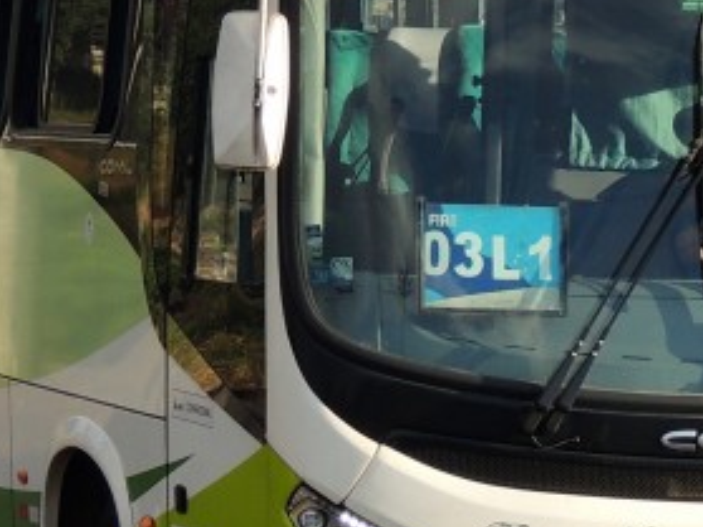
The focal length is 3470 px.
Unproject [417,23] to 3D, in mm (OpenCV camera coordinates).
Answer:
(158, -577, 8375)

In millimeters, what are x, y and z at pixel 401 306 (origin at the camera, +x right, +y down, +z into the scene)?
(120, 102, 8249)

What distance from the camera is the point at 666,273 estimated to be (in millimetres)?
8173

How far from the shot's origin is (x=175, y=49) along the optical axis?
9069 millimetres

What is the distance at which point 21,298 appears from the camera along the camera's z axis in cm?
1040

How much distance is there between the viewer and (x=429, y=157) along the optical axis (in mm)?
8350

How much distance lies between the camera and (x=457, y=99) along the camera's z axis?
840cm

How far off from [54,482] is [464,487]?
2.41 metres

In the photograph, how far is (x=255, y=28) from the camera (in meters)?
8.10

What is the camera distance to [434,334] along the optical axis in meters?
8.19

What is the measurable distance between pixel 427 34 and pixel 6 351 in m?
2.61

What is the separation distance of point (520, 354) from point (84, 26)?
7.91ft

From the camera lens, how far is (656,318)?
8149 millimetres

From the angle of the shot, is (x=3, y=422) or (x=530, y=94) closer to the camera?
(x=530, y=94)

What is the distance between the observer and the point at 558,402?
802 cm

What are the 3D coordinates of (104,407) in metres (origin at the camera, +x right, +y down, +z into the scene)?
(-0.68, 0.39, 9.56)

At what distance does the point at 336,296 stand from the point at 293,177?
303mm

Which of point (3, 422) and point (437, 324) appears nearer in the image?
point (437, 324)

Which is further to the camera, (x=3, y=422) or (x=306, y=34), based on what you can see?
(x=3, y=422)

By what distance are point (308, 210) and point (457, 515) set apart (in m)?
0.85

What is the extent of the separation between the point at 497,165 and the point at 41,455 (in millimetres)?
2382
